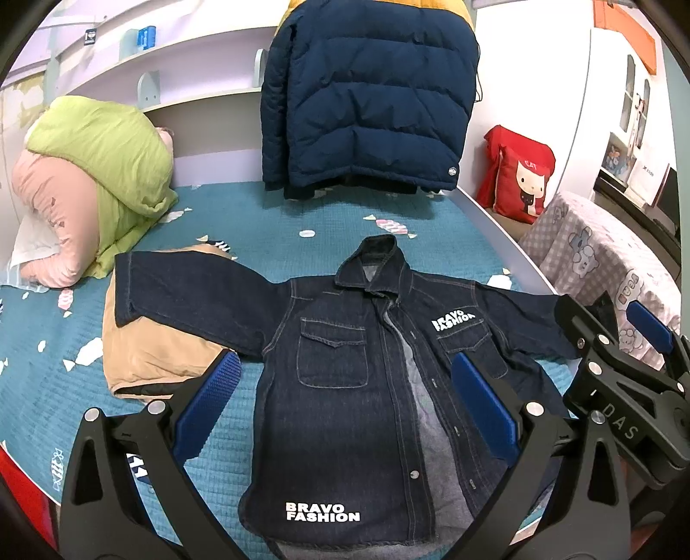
Query: For this image, determine the depth of point column 460, row 309. Answer in a sentence.
Result: The range from the camera to point column 460, row 309 is 0.538 m.
Query: Give me the range from the camera to point column 190, row 259. Answer in a sentence.
Result: Measured from the camera, point column 190, row 259 is 0.398 m away.
Query: From the camera, how far is point column 336, row 321? Answer in a sentence.
Result: The distance between the camera and point column 336, row 321 comes out to 0.496 m.
Query: Tell me if point column 139, row 136 is nearer to the camera than 0.2 m. Reply YES or NO.
Result: NO
Query: Work out how far point column 490, row 257 is from point column 139, row 136. Answer in a sentence.
Result: The vector from point column 490, row 257 to point column 139, row 136 has a length of 1.136 m.
Query: Next, the distance between point column 460, row 309 and point column 190, row 259. Answer in a sentence.
Result: From point column 460, row 309 to point column 190, row 259 it is 0.543 m.
